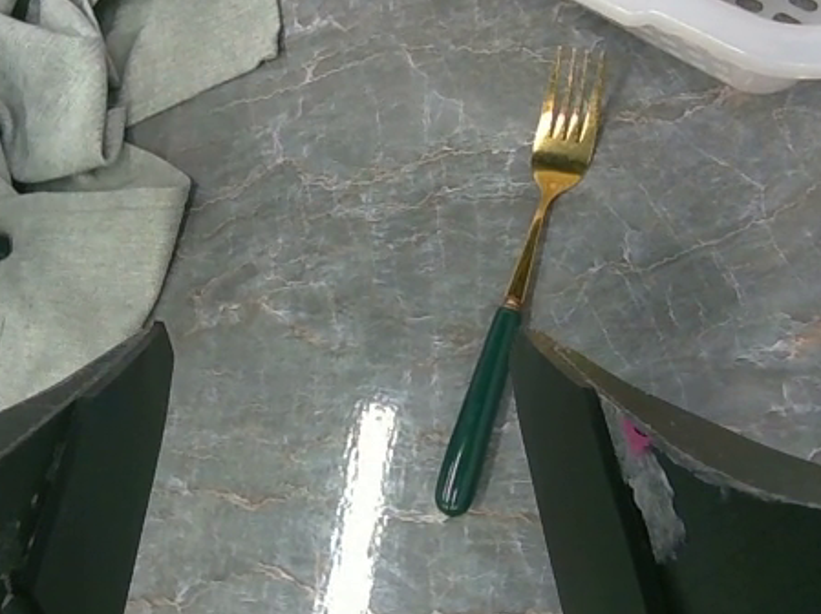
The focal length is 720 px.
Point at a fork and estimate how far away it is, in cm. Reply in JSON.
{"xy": [569, 117], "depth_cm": 30.0}
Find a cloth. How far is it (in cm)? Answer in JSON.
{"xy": [63, 24], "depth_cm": 41.1}
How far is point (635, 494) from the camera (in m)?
0.087
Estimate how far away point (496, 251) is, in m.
0.301
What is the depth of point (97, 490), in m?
0.105
